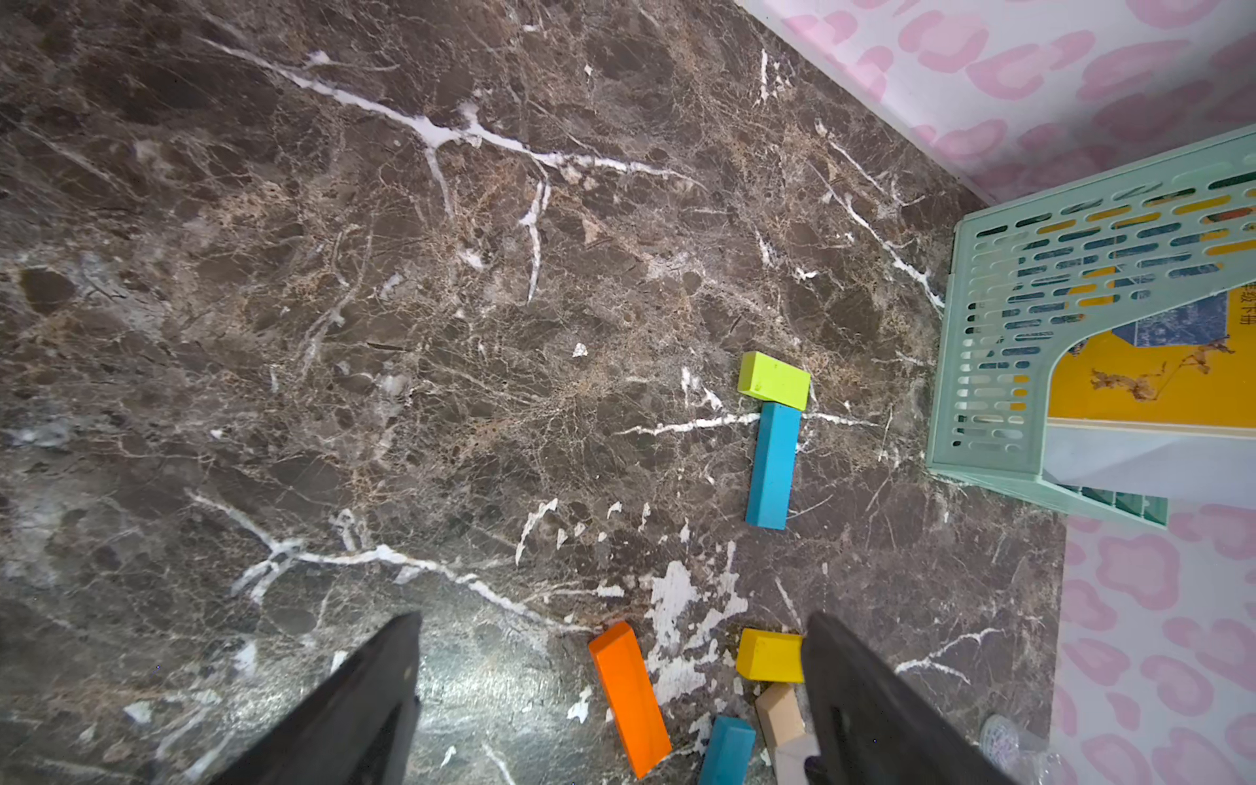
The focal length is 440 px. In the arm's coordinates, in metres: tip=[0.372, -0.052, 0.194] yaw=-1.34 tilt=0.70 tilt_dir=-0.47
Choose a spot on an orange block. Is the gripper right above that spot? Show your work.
Orange block: pixel (617, 649)
Spot straight below the gripper: (465, 501)
Error right in the image: about 0.094 m
Error up in the image: about -0.096 m
Image right, in the arm's axes = (cos(yaw), sin(yaw)) = (cos(-1.34), sin(-1.34)) = (0.229, -0.973)
Image up, in the arm's axes = (-sin(yaw), cos(yaw)) = (0.973, 0.229)
Move = error right * image right + error up * image up = 0.094 * (0.229, -0.973) + (-0.096) * (0.973, 0.229) = (-0.072, -0.113) m
Goal = tip + move = (0.372, -0.052) + (-0.072, -0.113) = (0.300, -0.165) m
Length of the move = sqrt((-0.072)^2 + (-0.113)^2) = 0.134 m
Lined up (within 0.02 m)? 0.134 >= 0.02, so no
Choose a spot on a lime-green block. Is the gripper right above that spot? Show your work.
Lime-green block: pixel (769, 380)
Spot straight below the gripper: (465, 501)
Error right in the image: about 0.220 m
Error up in the image: about 0.071 m
Image right, in the arm's axes = (cos(yaw), sin(yaw)) = (cos(-1.34), sin(-1.34)) = (0.229, -0.973)
Image up, in the arm's axes = (-sin(yaw), cos(yaw)) = (0.973, 0.229)
Move = error right * image right + error up * image up = 0.220 * (0.229, -0.973) + 0.071 * (0.973, 0.229) = (0.119, -0.198) m
Goal = tip + move = (0.372, -0.052) + (0.119, -0.198) = (0.491, -0.250) m
Length of the move = sqrt(0.119^2 + (-0.198)^2) = 0.231 m
Lined up (within 0.02 m)? 0.231 >= 0.02, so no
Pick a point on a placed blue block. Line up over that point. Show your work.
Placed blue block: pixel (782, 418)
Spot straight below the gripper: (465, 501)
Error right in the image: about 0.234 m
Error up in the image: about 0.044 m
Image right, in the arm's axes = (cos(yaw), sin(yaw)) = (cos(-1.34), sin(-1.34)) = (0.229, -0.973)
Image up, in the arm's axes = (-sin(yaw), cos(yaw)) = (0.973, 0.229)
Move = error right * image right + error up * image up = 0.234 * (0.229, -0.973) + 0.044 * (0.973, 0.229) = (0.096, -0.218) m
Goal = tip + move = (0.372, -0.052) + (0.096, -0.218) = (0.468, -0.270) m
Length of the move = sqrt(0.096^2 + (-0.218)^2) = 0.238 m
Lined up before the move (within 0.02 m)? 0.238 >= 0.02, so no
